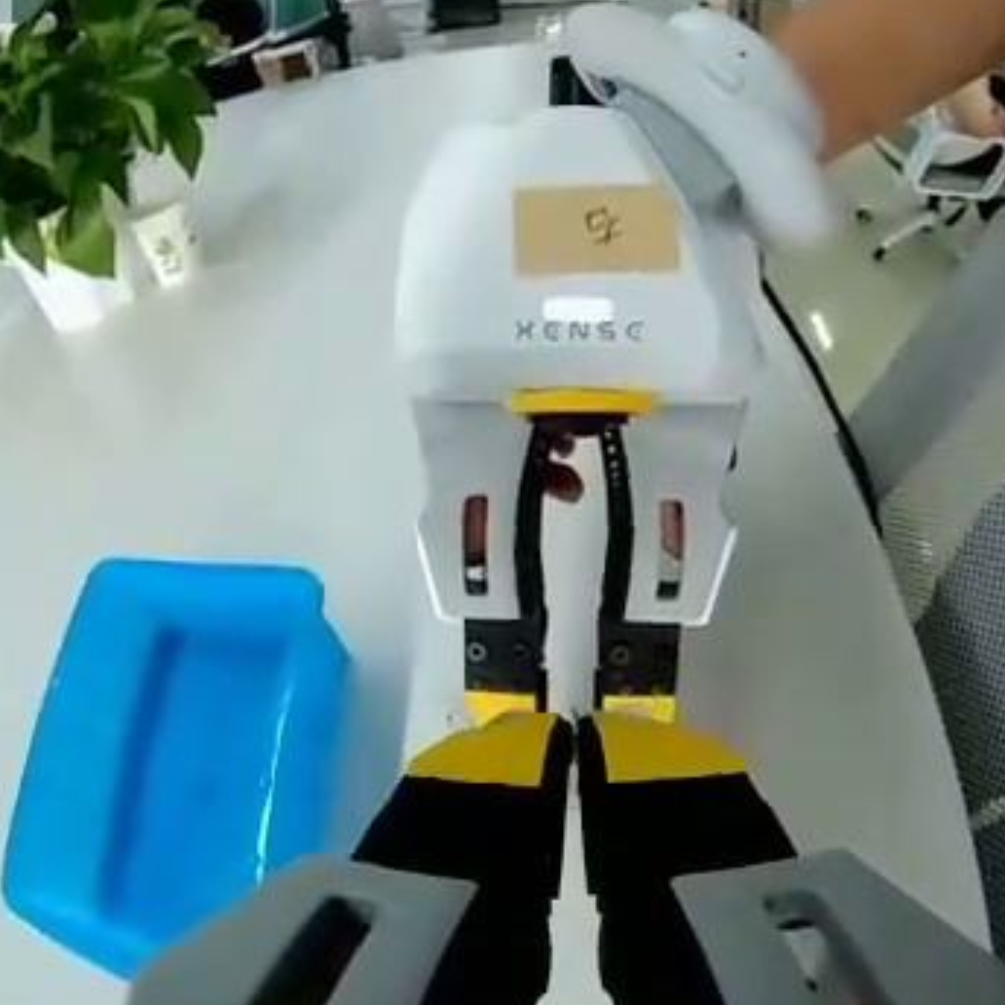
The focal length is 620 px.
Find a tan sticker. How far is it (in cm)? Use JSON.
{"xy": [574, 229], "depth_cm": 8.7}
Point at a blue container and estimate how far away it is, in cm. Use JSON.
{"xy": [179, 781], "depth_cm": 18.9}
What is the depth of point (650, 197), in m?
0.09
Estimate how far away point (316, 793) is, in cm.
18.6
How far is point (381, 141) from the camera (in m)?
0.76
